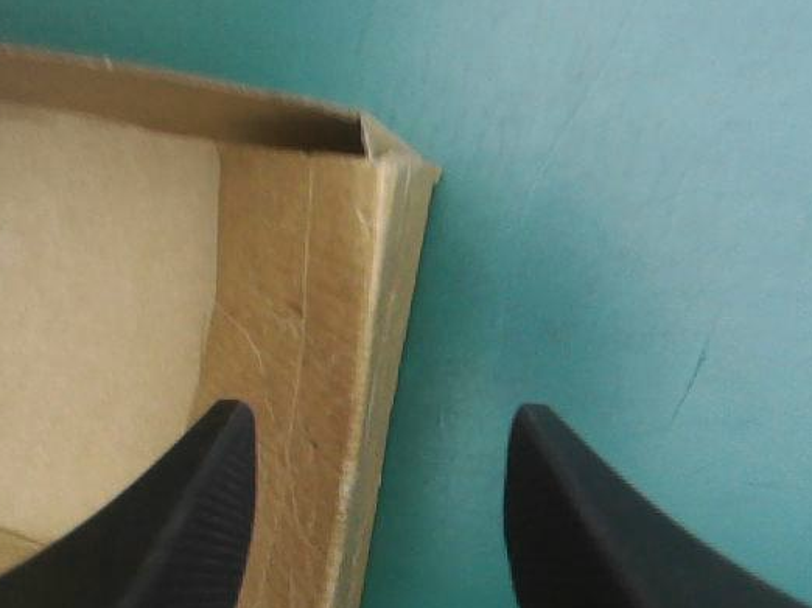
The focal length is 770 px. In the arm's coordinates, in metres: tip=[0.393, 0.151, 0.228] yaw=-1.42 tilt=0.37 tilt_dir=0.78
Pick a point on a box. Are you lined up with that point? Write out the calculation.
Box: pixel (122, 246)
Going straight down, the gripper lands at: (470, 322)
Error right in the image: about -0.131 m
Error up in the image: about 0.022 m
Image right, in the arm's axes = (cos(yaw), sin(yaw)) = (cos(-1.42), sin(-1.42)) = (0.150, -0.989)
Image up, in the arm's axes = (-sin(yaw), cos(yaw)) = (0.989, 0.150)
Move = error right * image right + error up * image up = -0.131 * (0.150, -0.989) + 0.022 * (0.989, 0.150) = (0.002, 0.133) m
New position = tip + move = (0.393, 0.151) + (0.002, 0.133) = (0.395, 0.284) m
Distance to move = sqrt(0.002^2 + 0.133^2) = 0.133 m
Lined up (within 0.02 m)? 0.133 >= 0.02, so no
